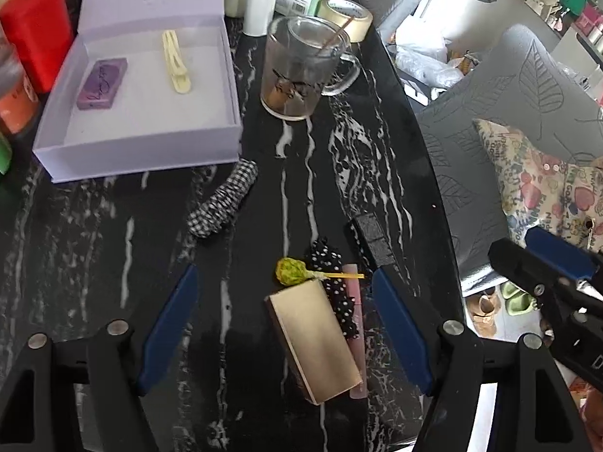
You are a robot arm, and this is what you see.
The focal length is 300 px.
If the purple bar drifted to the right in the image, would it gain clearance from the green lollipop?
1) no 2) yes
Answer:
1) no
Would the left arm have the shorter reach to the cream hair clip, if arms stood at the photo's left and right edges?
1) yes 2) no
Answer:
1) yes
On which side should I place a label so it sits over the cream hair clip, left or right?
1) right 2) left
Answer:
2) left
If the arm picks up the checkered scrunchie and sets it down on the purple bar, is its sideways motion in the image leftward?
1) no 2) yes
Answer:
2) yes
